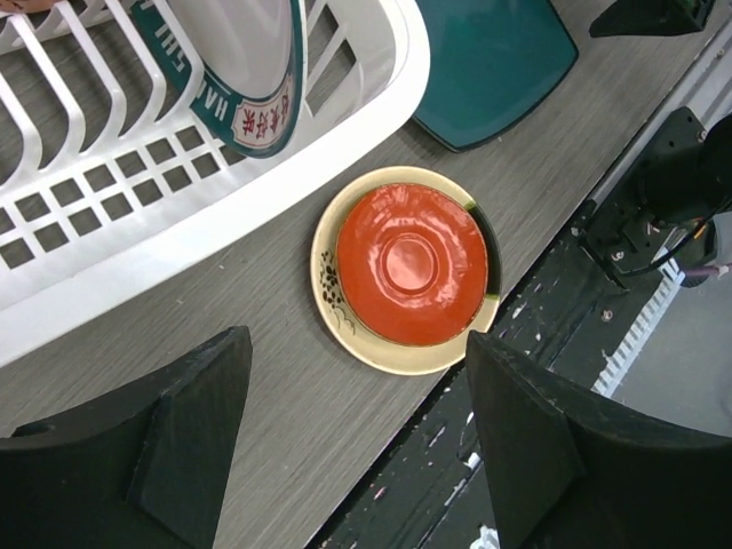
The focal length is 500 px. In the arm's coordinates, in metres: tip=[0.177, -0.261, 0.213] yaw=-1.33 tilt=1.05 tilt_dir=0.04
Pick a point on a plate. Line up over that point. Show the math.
Plate: pixel (399, 359)
Spot straight below the gripper: (260, 343)
Offset right in the image ~ 0.094 m
Offset up in the image ~ -0.010 m
Image right, in the arm's axes = (cos(yaw), sin(yaw)) = (cos(-1.33), sin(-1.33)) = (0.238, -0.971)
Image up, in the arm's axes = (-sin(yaw), cos(yaw)) = (0.971, 0.238)
Move = offset right * image right + offset up * image up = 0.094 * (0.238, -0.971) + (-0.010) * (0.971, 0.238) = (0.013, -0.094) m
Goal = tip + move = (0.177, -0.261) + (0.013, -0.094) = (0.190, -0.355) m
Distance to move = sqrt(0.013**2 + (-0.094)**2) = 0.095 m
Lined up before moving (within 0.02 m)? 0.095 >= 0.02, so no
